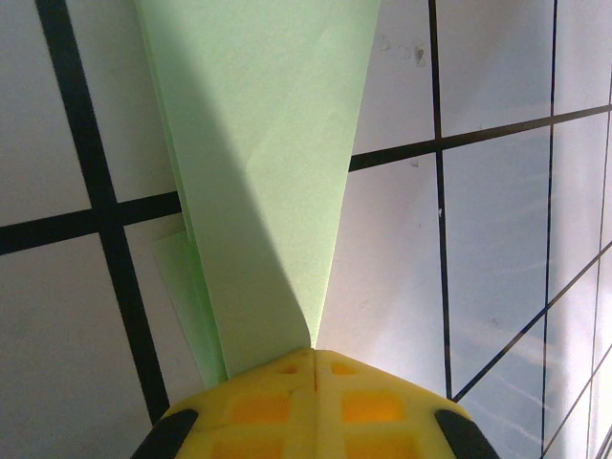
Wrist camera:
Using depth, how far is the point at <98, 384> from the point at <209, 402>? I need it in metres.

0.019

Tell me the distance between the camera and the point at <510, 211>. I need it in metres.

0.162

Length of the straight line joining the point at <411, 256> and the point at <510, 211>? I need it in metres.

0.071

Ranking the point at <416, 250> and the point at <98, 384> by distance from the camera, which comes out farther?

point at <416, 250>

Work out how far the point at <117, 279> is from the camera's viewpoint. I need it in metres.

0.065

